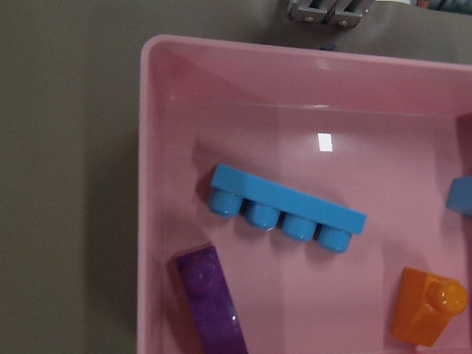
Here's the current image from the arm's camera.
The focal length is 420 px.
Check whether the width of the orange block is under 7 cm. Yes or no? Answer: Yes.
